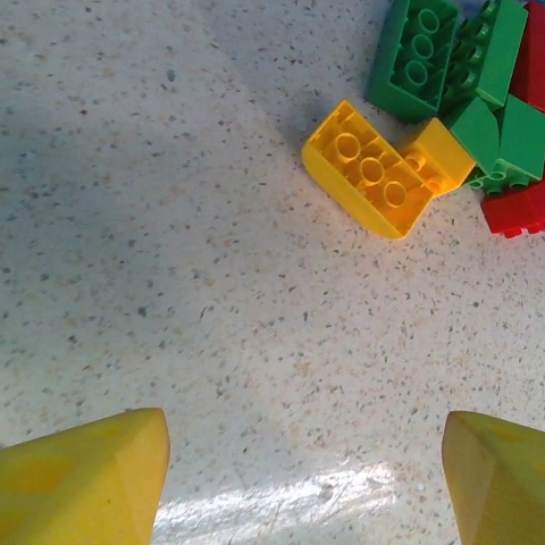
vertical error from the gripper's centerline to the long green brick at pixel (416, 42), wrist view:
up: 7.5 cm
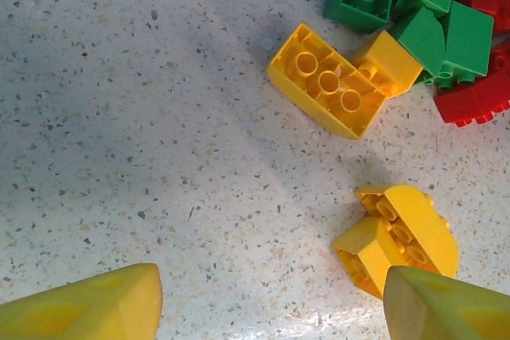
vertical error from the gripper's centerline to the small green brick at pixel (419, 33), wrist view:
up: 3.6 cm
